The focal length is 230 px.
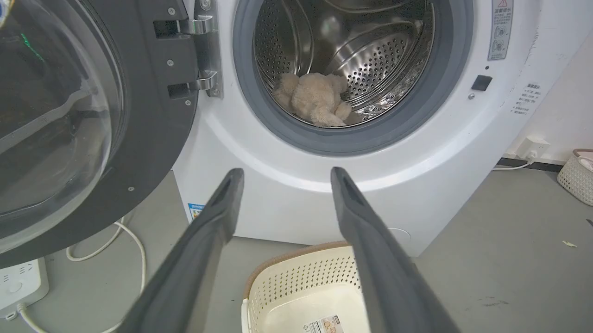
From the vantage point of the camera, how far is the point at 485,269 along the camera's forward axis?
653 millimetres

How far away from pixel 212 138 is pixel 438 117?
1.341ft

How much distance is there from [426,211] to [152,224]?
739mm

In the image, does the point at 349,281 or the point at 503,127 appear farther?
the point at 349,281

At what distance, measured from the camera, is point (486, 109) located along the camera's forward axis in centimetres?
36.7

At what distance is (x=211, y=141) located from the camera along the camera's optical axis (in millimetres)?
430

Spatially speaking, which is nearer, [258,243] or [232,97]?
[232,97]

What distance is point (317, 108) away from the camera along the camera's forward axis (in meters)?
0.50

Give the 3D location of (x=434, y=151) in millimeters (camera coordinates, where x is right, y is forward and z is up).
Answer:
(264, 426, 46)

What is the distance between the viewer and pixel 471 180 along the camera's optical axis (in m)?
0.44

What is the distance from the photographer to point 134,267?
56.1 cm

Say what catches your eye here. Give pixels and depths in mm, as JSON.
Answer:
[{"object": "cream basket", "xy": [300, 296], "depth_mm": 547}]

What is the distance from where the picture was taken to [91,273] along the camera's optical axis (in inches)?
21.18

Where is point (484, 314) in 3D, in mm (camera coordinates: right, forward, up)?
(487, 554, -361)

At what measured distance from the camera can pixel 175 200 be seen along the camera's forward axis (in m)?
0.74

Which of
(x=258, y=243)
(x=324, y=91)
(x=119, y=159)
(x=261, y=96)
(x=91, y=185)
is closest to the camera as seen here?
(x=91, y=185)

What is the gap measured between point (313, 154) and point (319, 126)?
0.276 ft

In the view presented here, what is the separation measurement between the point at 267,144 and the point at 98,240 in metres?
0.57
